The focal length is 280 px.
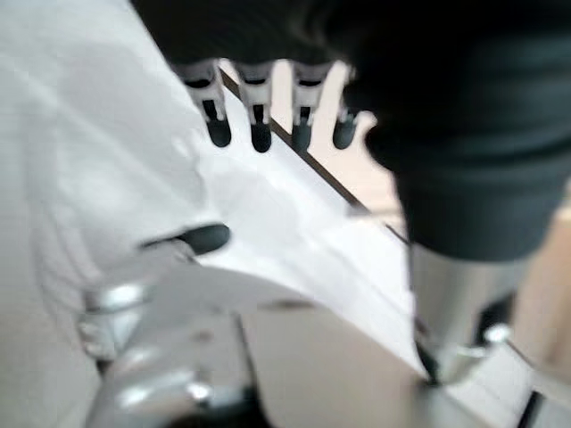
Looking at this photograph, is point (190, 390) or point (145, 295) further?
point (145, 295)

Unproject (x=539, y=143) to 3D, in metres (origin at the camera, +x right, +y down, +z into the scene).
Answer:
(0.048, -0.016, 0.053)

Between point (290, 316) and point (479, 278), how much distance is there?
0.240 ft

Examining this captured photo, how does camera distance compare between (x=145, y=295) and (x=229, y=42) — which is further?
(x=145, y=295)

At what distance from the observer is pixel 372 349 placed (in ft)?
0.39

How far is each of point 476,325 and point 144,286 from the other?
0.16 meters

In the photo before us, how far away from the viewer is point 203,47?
0.08 metres

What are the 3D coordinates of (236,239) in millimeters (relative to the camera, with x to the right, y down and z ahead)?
(-115, 24, 595)

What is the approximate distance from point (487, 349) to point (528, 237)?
5.7 centimetres

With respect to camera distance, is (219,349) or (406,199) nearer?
(406,199)

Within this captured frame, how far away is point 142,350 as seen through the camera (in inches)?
4.01

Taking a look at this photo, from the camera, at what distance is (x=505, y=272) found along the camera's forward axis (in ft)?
0.24

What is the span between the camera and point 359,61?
0.193ft

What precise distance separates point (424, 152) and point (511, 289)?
5.2 cm

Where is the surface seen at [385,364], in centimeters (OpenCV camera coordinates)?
(4.0, 5.7, 11.6)

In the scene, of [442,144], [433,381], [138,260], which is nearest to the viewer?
[442,144]

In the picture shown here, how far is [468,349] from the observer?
0.10 metres

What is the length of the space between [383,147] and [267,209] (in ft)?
1.78

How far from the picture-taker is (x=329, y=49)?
0.06 metres

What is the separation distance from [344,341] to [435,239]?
0.196 feet

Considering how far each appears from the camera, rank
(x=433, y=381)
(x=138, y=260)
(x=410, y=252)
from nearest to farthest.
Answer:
(x=410, y=252)
(x=433, y=381)
(x=138, y=260)

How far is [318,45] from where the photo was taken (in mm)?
69

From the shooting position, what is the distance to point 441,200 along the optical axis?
70mm
